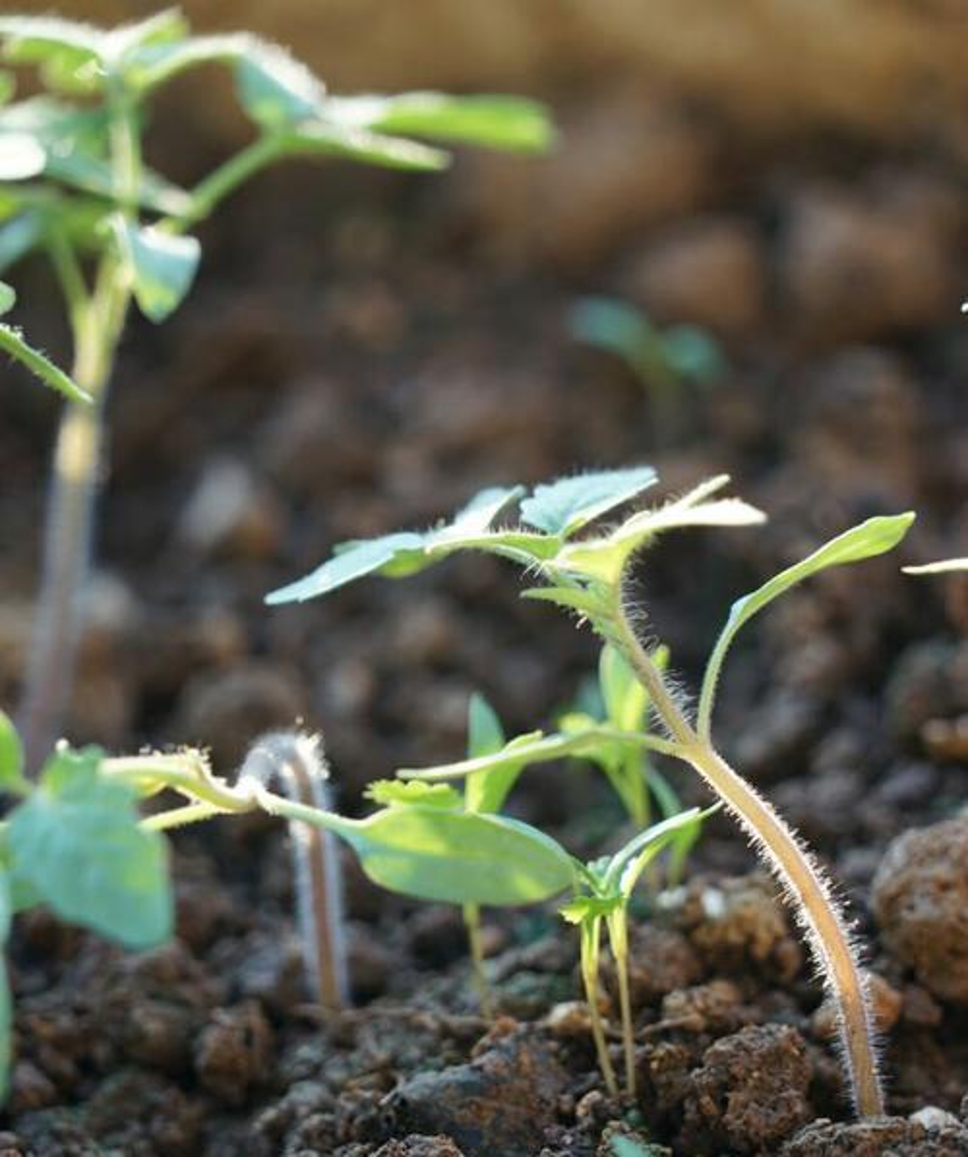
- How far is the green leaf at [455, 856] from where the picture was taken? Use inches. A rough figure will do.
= 9
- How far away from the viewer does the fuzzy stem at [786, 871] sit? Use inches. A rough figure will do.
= 9
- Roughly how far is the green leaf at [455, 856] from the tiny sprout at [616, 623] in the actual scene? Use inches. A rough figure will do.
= 1
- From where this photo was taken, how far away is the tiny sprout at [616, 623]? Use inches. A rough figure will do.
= 9
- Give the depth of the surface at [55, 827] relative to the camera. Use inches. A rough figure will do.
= 8
